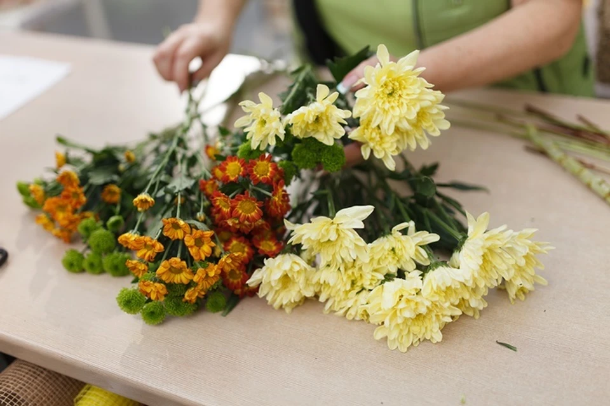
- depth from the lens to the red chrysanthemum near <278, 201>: 79.1 centimeters.
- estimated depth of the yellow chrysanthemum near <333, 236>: 76.8 centimeters.
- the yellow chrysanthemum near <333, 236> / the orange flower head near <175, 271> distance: 15.1 centimeters.
